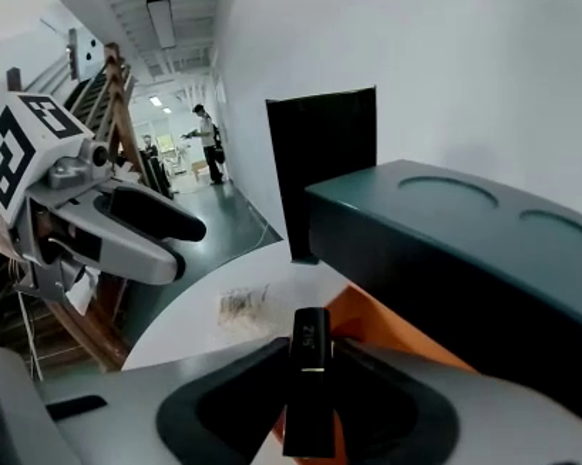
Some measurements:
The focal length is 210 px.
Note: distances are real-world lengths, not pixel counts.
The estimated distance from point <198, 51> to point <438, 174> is 419.4 cm.
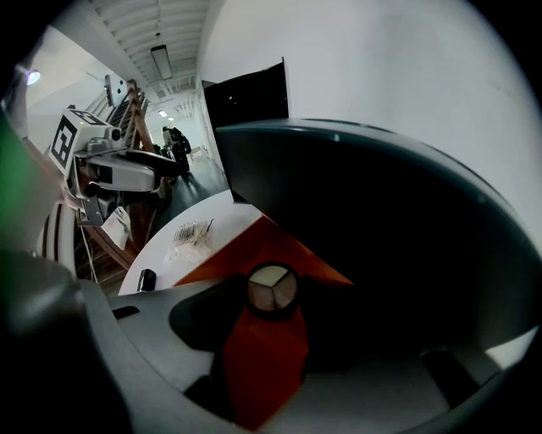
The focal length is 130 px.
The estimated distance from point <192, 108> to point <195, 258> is 467.1 cm.
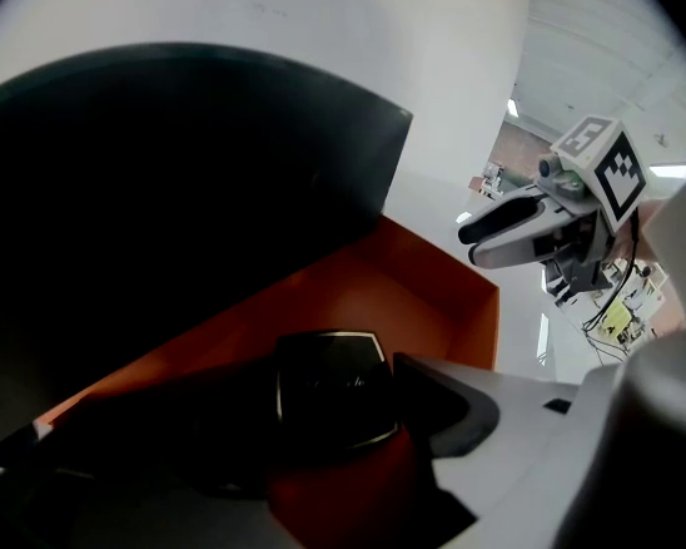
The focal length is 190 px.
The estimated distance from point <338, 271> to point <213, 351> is 12.0 cm.
